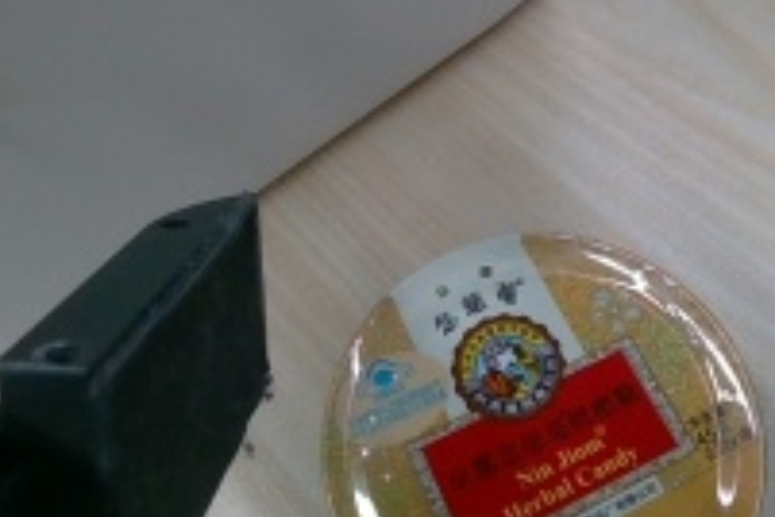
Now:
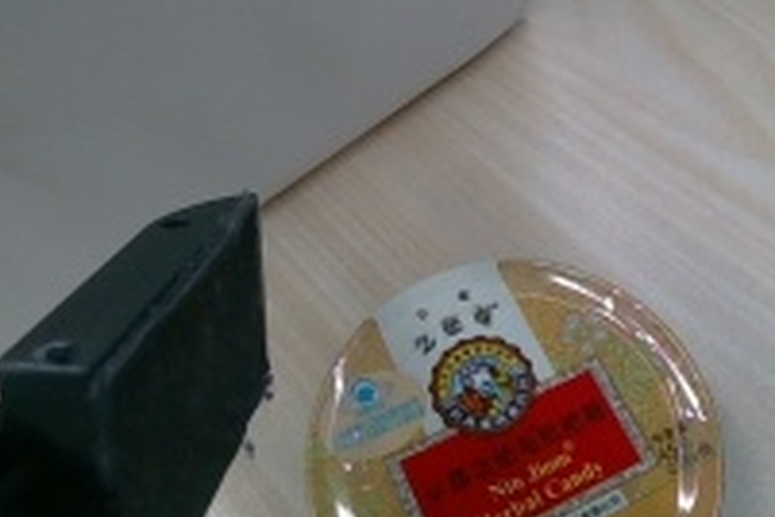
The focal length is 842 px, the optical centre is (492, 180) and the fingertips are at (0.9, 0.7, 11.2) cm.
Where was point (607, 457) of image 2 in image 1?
[641, 442]
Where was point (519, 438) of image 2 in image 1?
[548, 422]
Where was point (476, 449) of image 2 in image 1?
[501, 435]
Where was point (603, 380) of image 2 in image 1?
[635, 360]
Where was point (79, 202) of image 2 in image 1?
[79, 179]
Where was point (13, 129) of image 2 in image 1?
[7, 100]
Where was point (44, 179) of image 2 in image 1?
[42, 155]
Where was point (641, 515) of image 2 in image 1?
[679, 503]
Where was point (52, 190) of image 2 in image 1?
[50, 167]
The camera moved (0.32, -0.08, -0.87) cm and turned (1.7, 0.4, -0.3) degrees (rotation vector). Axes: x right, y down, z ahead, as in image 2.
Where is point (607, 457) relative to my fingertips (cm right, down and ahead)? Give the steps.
Same point in image 1: (641, 442)
Lens distortion: small
Without the rotation = (641, 442) rotated by (-1.7, -0.4, 0.3) degrees = (635, 470)
Parallax in x = 635 - 607 = 28 px
Pixels from centre = 635 - 492 = 143 px
Depth = (focal length × move right - pixels from centre × move ahead) / parallax = (842 × 0.32 - 143 × (-0.87)) / 28 = (269.44 - (-124.41)) / 28 = 393.85 / 28 = 14.1 cm
Right of the camera = (x - centre x) × depth / focal length = (607 - 492) × 14.1 / 842 = 1.9 cm
Down from the camera = (y - centre y) × depth / focal length = (457 - 180) × 14.1 / 842 = 4.6 cm
Offset = (right, down, depth) - fingertips = (1.9, 4.6, 14.1) - (0.9, 0.7, 11.2) = (1.0, 3.9, 2.9) cm
Between the fingers? no
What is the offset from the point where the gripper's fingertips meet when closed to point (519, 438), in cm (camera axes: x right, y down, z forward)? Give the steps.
Same point in image 1: (548, 422)
Lens distortion: small
Without the rotation = (548, 422) rotated by (-1.7, -0.4, 0.3) degrees = (541, 449)
Parallax in x = 541 - 519 = 22 px
Pixels from centre = 541 - 492 = 49 px
Depth = (focal length × move right - pixels from centre × move ahead) / parallax = (842 × 0.32 - 49 × (-0.87)) / 22 = (269.44 - (-42.63)) / 22 = 312.07 / 22 = 14.2 cm
Right of the camera = (x - centre x) × depth / focal length = (519 - 492) × 14.2 / 842 = 0.5 cm
Down from the camera = (y - centre y) × depth / focal length = (438 - 180) × 14.2 / 842 = 4.4 cm
Offset = (right, down, depth) - fingertips = (0.5, 4.4, 14.2) - (0.9, 0.7, 11.2) = (-0.4, 3.7, 3.0) cm
Between the fingers? no
